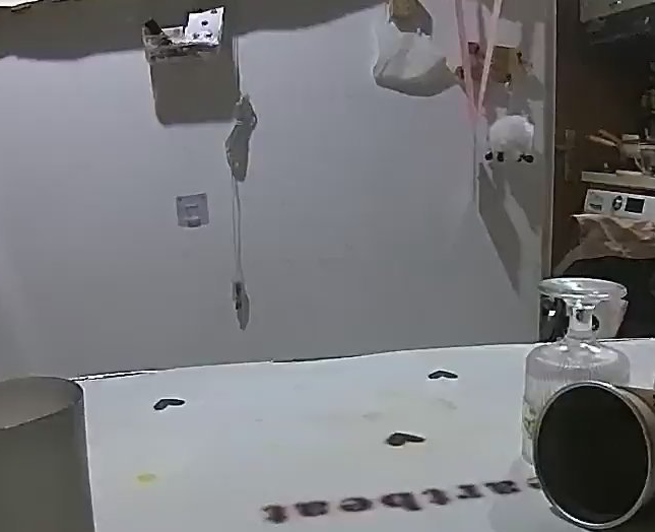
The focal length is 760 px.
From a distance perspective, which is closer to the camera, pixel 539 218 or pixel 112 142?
pixel 112 142

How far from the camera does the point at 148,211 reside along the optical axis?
4.406 ft

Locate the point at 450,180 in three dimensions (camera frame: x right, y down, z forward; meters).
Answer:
(0.224, -0.163, 1.402)

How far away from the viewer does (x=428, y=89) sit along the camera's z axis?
1.37 metres

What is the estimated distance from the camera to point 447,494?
45.0 centimetres

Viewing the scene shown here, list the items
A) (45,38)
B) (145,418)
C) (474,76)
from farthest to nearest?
(474,76)
(45,38)
(145,418)

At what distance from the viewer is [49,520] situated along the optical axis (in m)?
0.29

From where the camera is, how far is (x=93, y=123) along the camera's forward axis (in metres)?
1.30

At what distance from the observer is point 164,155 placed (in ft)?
4.37

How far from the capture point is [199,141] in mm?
1339

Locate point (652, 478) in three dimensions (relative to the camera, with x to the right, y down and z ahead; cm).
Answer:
(17.3, 11.0, 36.7)

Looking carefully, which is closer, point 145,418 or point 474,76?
point 145,418

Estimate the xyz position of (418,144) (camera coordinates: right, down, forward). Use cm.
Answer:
(16.2, -22.6, 138.8)

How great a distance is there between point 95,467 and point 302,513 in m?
0.18

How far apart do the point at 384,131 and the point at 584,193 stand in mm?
2432

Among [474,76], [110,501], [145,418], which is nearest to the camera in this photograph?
[110,501]

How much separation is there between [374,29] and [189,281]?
56.2cm

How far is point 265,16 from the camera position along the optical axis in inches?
51.92

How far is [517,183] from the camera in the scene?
1418 millimetres

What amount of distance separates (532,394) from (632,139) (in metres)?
3.32

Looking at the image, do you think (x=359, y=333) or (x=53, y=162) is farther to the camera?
(x=359, y=333)

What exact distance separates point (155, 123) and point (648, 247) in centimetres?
96.5

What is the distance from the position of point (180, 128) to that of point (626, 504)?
1102 mm
